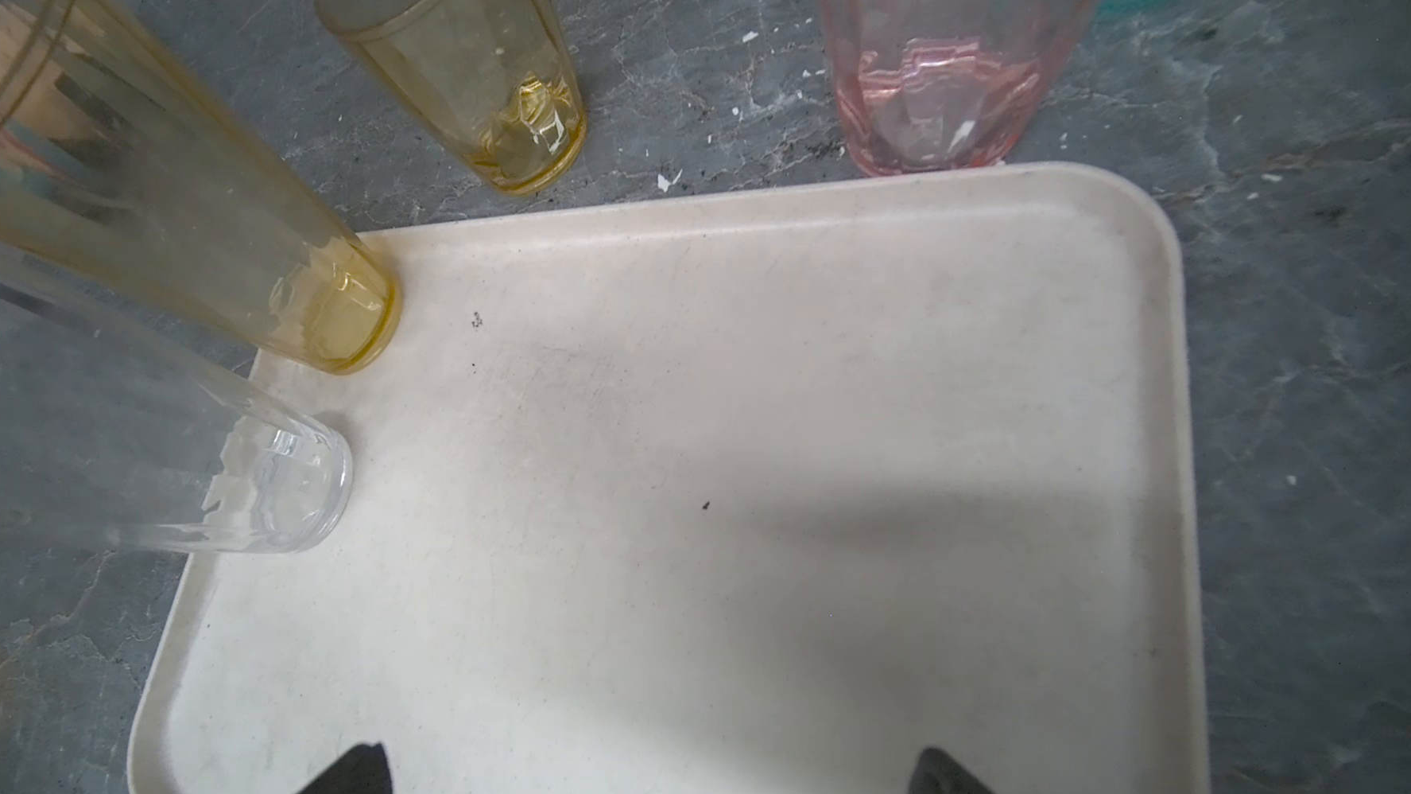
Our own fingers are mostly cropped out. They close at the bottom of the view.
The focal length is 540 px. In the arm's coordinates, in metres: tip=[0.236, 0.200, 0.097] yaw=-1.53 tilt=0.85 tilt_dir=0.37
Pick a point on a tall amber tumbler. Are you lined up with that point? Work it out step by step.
Tall amber tumbler: at (165, 235)
Where the gripper would land, going straight down: (735, 719)
Offset right in the picture ~ -0.169 m
Offset up in the picture ~ 0.148 m
Picture right, in the arm's axes = (cos(yaw), sin(yaw)) = (cos(-1.53), sin(-1.53)) = (0.041, -0.999)
Picture up, in the arm's axes = (-sin(yaw), cos(yaw)) = (0.999, 0.041)
Move = offset right * picture right + offset up * picture up = -0.169 * (0.041, -0.999) + 0.148 * (0.999, 0.041) = (0.141, 0.175) m
New position = tip + move = (0.236, 0.200) + (0.141, 0.175) = (0.377, 0.375) m
Distance to move = sqrt(0.141**2 + 0.175**2) = 0.225 m
Lined up (within 0.02 m)? 0.225 >= 0.02, so no
